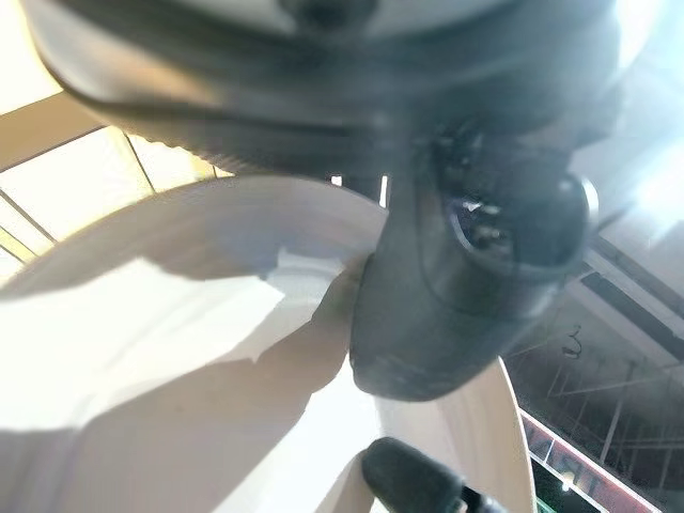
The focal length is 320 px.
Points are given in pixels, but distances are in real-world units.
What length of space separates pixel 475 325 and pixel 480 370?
1.2 centimetres

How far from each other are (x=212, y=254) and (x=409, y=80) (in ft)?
0.175

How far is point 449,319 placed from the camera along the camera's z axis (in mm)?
62

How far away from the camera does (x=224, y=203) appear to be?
0.207ft

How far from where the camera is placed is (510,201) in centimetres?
6.5

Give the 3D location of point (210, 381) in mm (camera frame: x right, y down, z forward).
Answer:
(-29, 21, 64)

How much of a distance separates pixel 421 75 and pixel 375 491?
8.4cm

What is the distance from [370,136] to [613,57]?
0.089 m

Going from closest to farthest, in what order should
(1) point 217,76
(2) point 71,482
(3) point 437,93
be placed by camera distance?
(2) point 71,482
(3) point 437,93
(1) point 217,76

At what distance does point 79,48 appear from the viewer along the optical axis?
99 millimetres

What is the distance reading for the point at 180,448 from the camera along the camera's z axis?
0.057m

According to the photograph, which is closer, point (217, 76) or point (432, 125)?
point (432, 125)

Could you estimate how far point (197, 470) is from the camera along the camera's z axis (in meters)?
0.056

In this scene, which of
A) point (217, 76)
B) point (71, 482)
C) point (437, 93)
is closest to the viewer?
point (71, 482)

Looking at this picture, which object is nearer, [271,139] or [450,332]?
[450,332]

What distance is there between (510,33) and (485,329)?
0.068m

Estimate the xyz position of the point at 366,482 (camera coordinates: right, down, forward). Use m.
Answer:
(0.002, 0.043, 0.068)

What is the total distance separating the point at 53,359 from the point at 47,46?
62mm

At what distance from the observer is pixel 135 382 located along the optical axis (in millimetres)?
58

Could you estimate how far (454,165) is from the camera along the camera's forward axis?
0.065 m

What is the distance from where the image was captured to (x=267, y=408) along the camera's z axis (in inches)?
2.63

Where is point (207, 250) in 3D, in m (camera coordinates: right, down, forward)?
(-0.029, -0.004, 0.064)

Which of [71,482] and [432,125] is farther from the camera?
[432,125]
